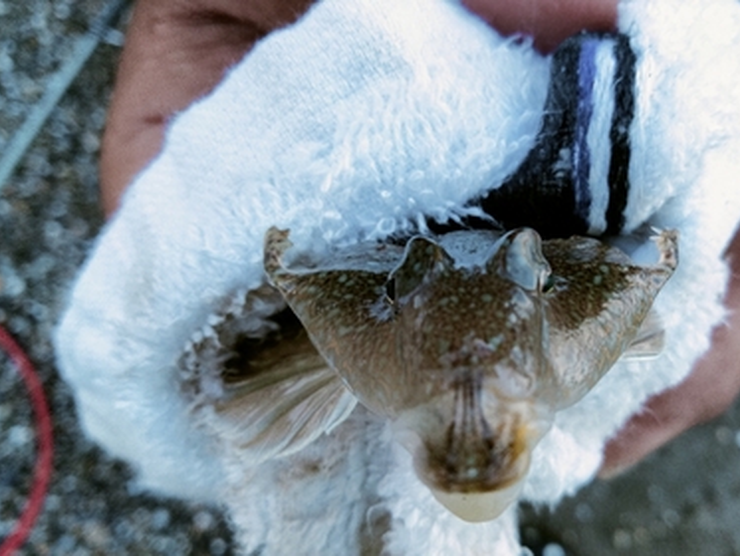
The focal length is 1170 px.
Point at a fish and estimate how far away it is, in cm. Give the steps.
Position in the image: (447, 348)
Edges: (229, 388), (653, 312)
Span in pixels = sqrt((653 - 229)^2 + (388 - 312)^2) = 431 px
Actual span: about 8.0 cm
Depth = focal length * actual span / span in pixels = 1170 * 8.0 / 431 = 21.7 cm
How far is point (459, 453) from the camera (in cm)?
20.4
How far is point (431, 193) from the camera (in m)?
0.262
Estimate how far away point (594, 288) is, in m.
0.229
